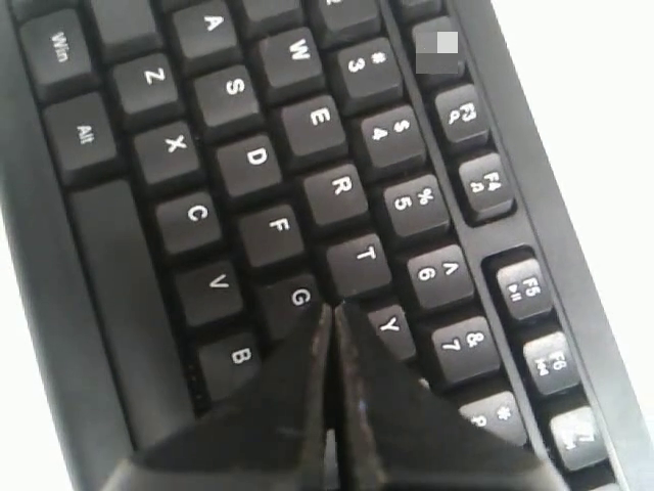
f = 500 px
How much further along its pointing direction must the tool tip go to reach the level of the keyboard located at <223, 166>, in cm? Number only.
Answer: 2.7
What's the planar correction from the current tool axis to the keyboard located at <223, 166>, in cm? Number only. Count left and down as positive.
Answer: (+2.8, -4.2)
